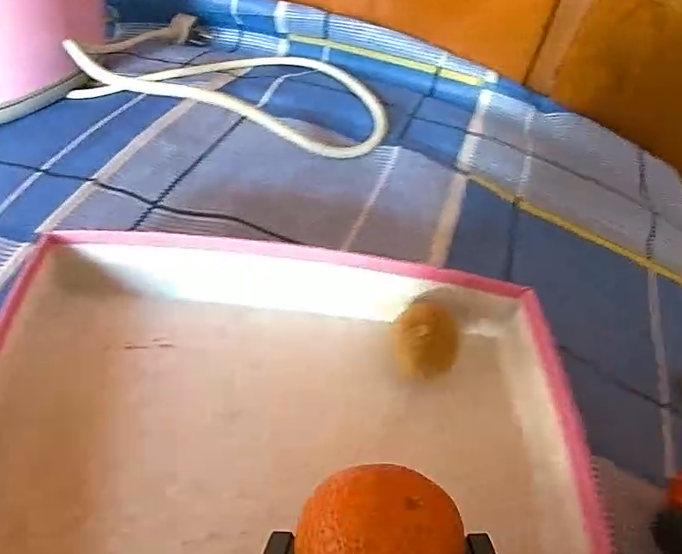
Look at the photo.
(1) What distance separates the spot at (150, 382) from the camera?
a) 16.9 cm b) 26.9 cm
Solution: a
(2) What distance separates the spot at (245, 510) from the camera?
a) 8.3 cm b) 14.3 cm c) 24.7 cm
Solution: b
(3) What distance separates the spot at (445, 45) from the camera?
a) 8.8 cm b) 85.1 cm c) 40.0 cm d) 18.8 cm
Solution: c
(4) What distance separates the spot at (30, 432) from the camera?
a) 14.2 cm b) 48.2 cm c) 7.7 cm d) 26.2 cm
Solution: a
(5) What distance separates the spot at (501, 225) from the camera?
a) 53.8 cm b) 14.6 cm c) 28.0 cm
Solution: c
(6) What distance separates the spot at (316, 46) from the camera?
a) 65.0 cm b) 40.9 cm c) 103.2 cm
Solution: b
